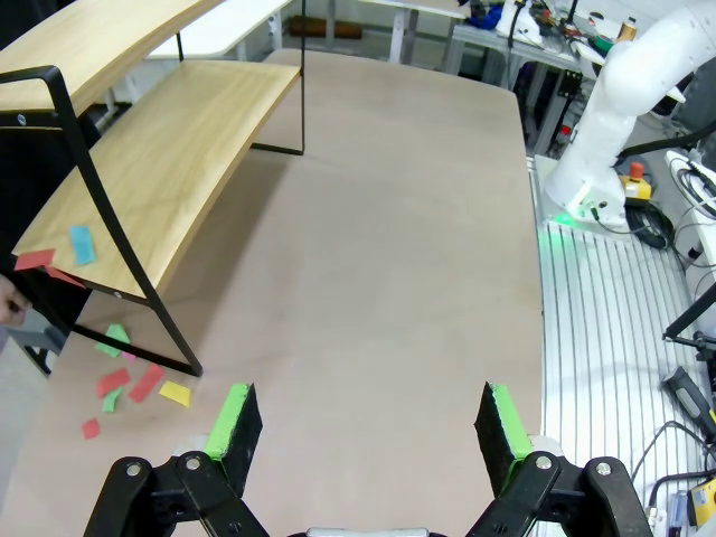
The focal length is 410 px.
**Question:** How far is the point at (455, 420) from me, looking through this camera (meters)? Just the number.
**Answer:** 0.422

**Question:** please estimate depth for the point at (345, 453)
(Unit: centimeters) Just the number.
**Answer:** 39.2

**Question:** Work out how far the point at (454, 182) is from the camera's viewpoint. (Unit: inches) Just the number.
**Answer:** 25.4

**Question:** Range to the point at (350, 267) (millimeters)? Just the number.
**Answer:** 528

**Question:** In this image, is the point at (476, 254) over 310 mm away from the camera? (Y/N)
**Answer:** Y

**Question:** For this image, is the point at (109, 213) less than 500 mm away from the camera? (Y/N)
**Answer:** Y

